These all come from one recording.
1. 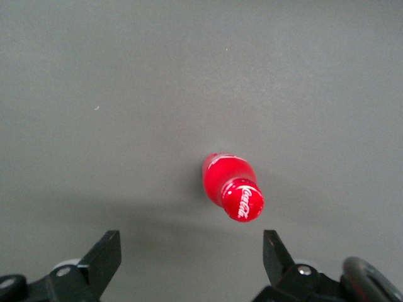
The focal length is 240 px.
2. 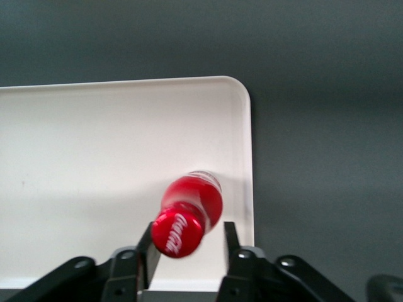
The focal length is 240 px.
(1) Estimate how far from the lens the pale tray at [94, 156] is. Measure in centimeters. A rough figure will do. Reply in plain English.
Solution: The camera is 32 cm from the pale tray at [94, 156].
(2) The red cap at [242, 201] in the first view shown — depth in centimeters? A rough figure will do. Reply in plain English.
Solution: It's 14 cm away.
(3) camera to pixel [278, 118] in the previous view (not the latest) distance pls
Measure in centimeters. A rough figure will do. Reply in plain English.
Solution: 34 cm.
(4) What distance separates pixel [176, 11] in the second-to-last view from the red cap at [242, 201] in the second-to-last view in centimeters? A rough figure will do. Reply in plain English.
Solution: Approximately 29 cm.
